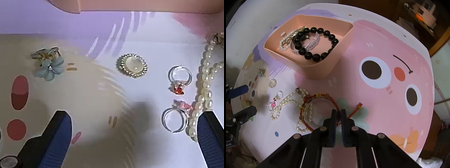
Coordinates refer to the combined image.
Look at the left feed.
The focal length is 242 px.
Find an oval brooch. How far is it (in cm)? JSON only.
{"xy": [131, 65], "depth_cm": 17.7}
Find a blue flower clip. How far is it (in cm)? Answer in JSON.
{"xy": [49, 63], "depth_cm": 17.2}
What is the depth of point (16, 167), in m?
0.070
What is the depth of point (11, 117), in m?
0.152
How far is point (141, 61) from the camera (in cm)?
17.9
